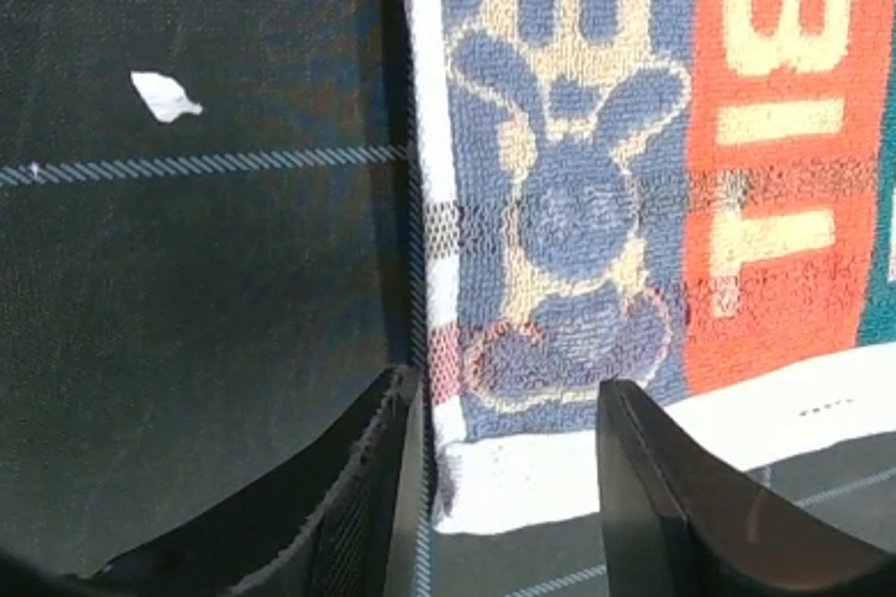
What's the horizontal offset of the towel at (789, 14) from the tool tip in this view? right by 64 millimetres
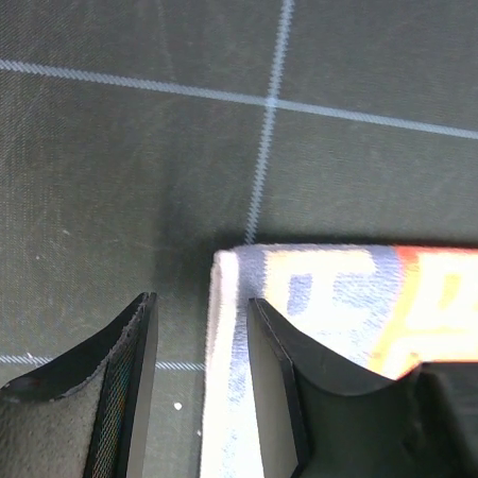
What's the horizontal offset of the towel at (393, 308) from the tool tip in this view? right by 77 millimetres
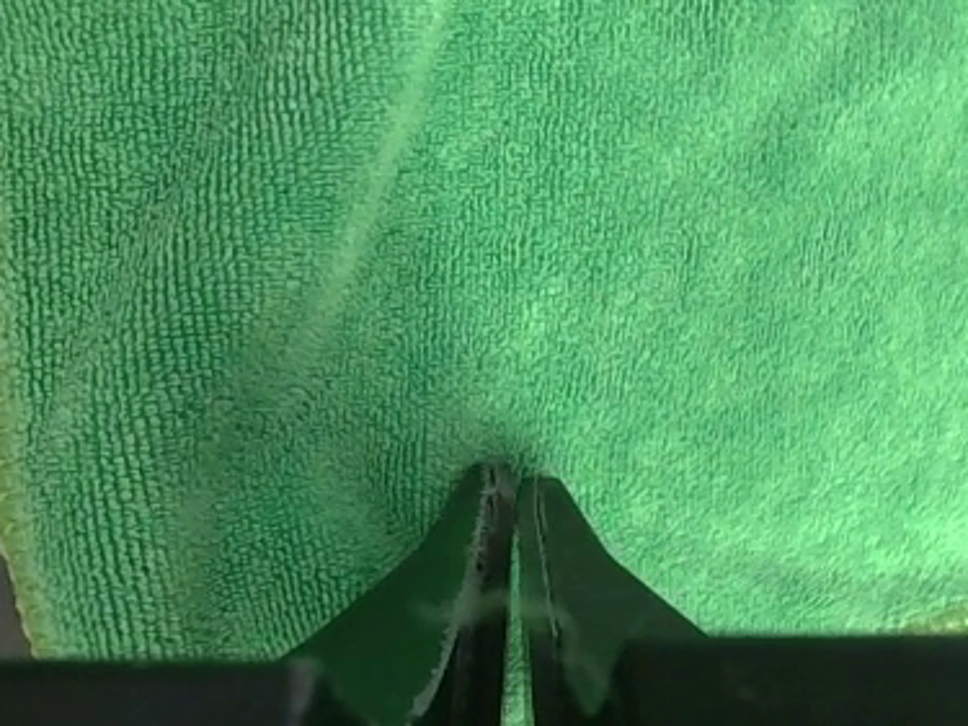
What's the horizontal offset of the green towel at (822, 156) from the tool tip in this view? right by 47 millimetres
